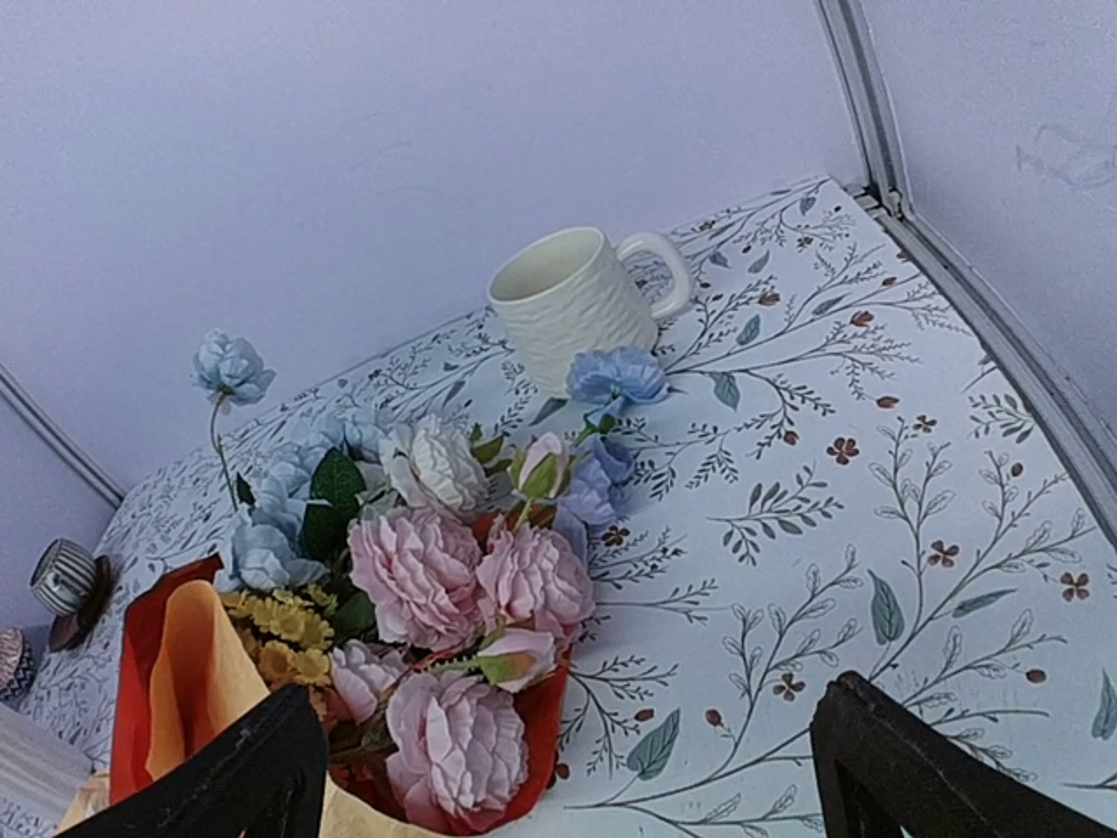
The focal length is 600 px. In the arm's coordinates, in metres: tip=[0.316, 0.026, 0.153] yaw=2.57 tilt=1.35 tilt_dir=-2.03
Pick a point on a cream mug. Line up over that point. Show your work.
Cream mug: pixel (568, 306)
Going straight down, the gripper lands at: (744, 830)
Error right in the picture ~ -0.031 m
Error up in the picture ~ 0.285 m
Picture right, in the arm's axes = (cos(yaw), sin(yaw)) = (cos(2.57), sin(2.57)) = (-0.841, 0.541)
Picture up, in the arm's axes = (-sin(yaw), cos(yaw)) = (-0.541, -0.841)
Move = error right * picture right + error up * picture up = -0.031 * (-0.841, 0.541) + 0.285 * (-0.541, -0.841) = (-0.128, -0.256) m
Goal = tip + move = (0.316, 0.026) + (-0.128, -0.256) = (0.188, -0.230) m
Distance to move = sqrt((-0.128)**2 + (-0.256)**2) = 0.286 m
Lined up already (within 0.02 m)? 0.286 >= 0.02, so no
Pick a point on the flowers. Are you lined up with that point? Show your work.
Flowers: pixel (445, 576)
Going straight down, the gripper lands at: (744, 830)
Error right in the picture ~ -0.100 m
Error up in the picture ~ 0.115 m
Picture right, in the arm's axes = (cos(yaw), sin(yaw)) = (cos(2.57), sin(2.57)) = (-0.841, 0.541)
Picture up, in the arm's axes = (-sin(yaw), cos(yaw)) = (-0.541, -0.841)
Move = error right * picture right + error up * picture up = -0.100 * (-0.841, 0.541) + 0.115 * (-0.541, -0.841) = (0.022, -0.151) m
Goal = tip + move = (0.316, 0.026) + (0.022, -0.151) = (0.338, -0.125) m
Distance to move = sqrt(0.022**2 + (-0.151)**2) = 0.153 m
Lined up (within 0.02 m)? 0.153 >= 0.02, so no
